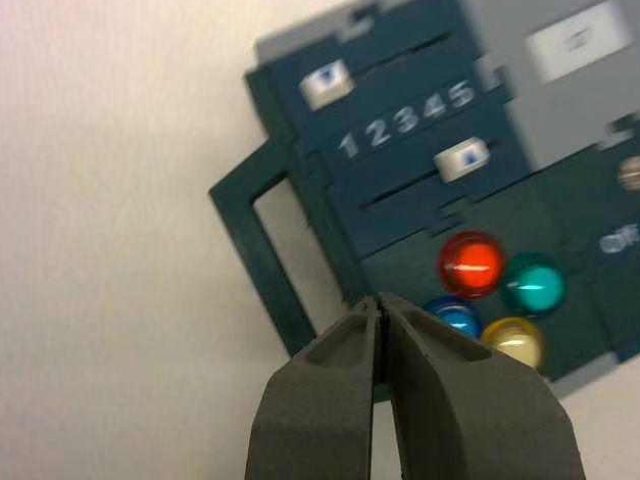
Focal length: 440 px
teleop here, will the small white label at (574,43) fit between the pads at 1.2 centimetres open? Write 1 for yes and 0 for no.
0

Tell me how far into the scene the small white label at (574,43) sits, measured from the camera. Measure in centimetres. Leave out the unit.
21.7

